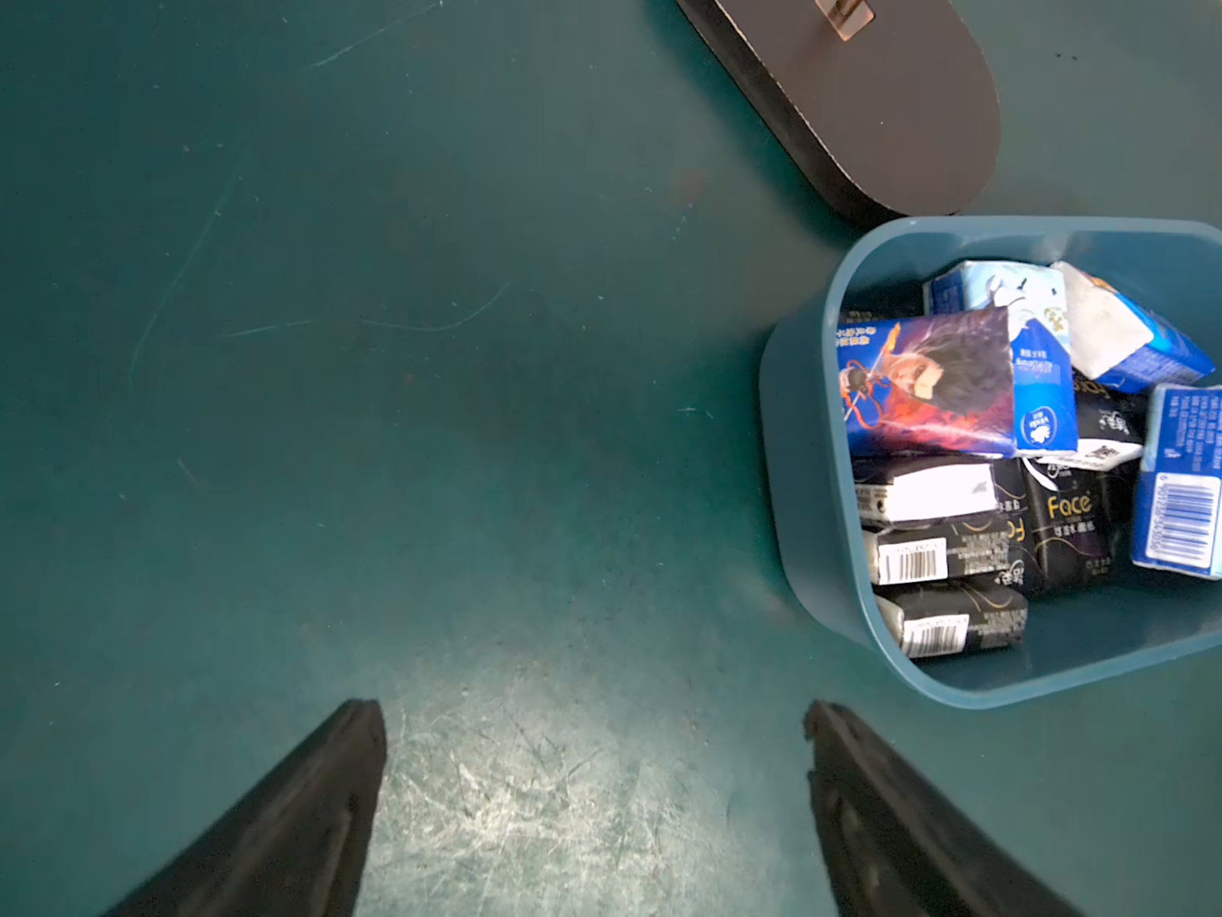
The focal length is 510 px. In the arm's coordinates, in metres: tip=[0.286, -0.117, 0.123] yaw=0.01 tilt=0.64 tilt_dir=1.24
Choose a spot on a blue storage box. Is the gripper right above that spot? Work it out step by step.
Blue storage box: at (1125, 625)
Spot straight below the gripper: (530, 621)
Offset right in the image: about 0.237 m
Offset up in the image: about -0.005 m
Image right, in the arm's axes = (cos(yaw), sin(yaw)) = (cos(0.01), sin(0.01)) = (1.000, 0.010)
Image up, in the arm's axes = (-sin(yaw), cos(yaw)) = (-0.010, 1.000)
Move = offset right * image right + offset up * image up = 0.237 * (1.000, 0.010) + (-0.005) * (-0.010, 1.000) = (0.237, -0.003) m
Goal = tip + move = (0.286, -0.117) + (0.237, -0.003) = (0.523, -0.120) m
Distance to move = sqrt(0.237^2 + (-0.003)^2) = 0.237 m
Lined up (within 0.02 m)? 0.237 >= 0.02, so no
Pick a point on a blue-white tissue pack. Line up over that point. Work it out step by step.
Blue-white tissue pack: at (1196, 447)
Spot straight below the gripper: (530, 621)
Offset right in the image: about 0.273 m
Offset up in the image: about 0.063 m
Image right, in the arm's axes = (cos(yaw), sin(yaw)) = (cos(0.01), sin(0.01)) = (1.000, 0.010)
Image up, in the arm's axes = (-sin(yaw), cos(yaw)) = (-0.010, 1.000)
Move = offset right * image right + offset up * image up = 0.273 * (1.000, 0.010) + 0.063 * (-0.010, 1.000) = (0.272, 0.066) m
Goal = tip + move = (0.286, -0.117) + (0.272, 0.066) = (0.558, -0.051) m
Distance to move = sqrt(0.272^2 + 0.066^2) = 0.280 m
Lined up before the move (within 0.02 m)? 0.280 >= 0.02, so no
